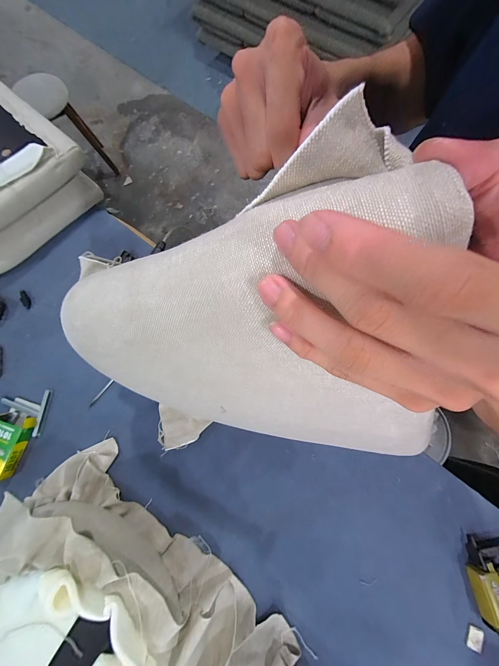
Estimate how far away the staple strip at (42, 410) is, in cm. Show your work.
Edge pixels: (48, 389), (34, 438)
True size: about 11.3 cm
Size in the image = sqrt((48 - 34)^2 + (438 - 389)^2) = 51 px
Focal length: about 260 px
Depth = focal length * true size / size in the image = 260 * 11.3 / 51 = 57.6 cm
